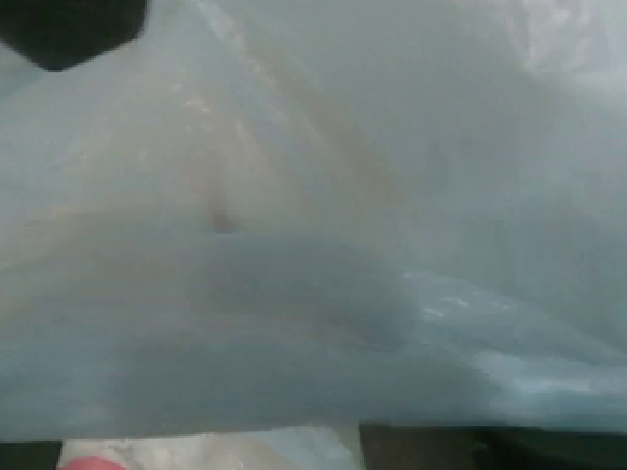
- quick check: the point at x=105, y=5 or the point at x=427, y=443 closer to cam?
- the point at x=105, y=5
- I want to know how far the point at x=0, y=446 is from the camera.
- roughly 8.8 centimetres
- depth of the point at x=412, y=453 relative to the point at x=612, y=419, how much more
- roughly 2.4 centimetres
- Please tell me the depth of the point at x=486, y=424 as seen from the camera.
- roughly 7.8 centimetres
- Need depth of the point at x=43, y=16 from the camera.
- roughly 5.4 centimetres
